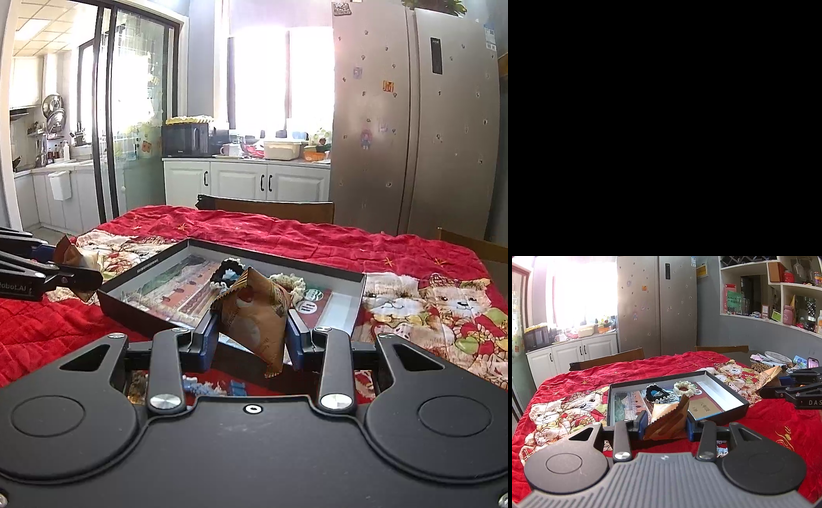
(1) the point at (689,260) or the black tray at (725,420) nearer to camera
Solution: The black tray at (725,420).
(2) Judging from the image, how far is the plate at (777,355) from the blue-white scrunchie at (722,450)?
Solution: ~90.7 centimeters.
(3) is the blue-white scrunchie at (722,450) closer than 46 centimeters to the camera
Solution: Yes.
(4) Guess how far the red bear-print cloth at (570,403) is from the lens.
Solution: ~37.4 centimeters.
